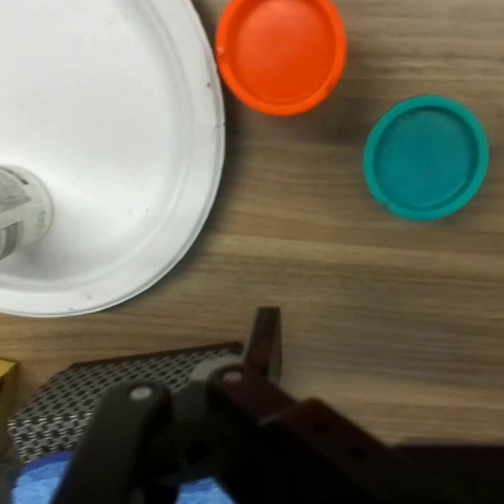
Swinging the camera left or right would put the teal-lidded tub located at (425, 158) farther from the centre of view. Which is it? left
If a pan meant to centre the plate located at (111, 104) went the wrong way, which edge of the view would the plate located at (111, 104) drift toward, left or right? left
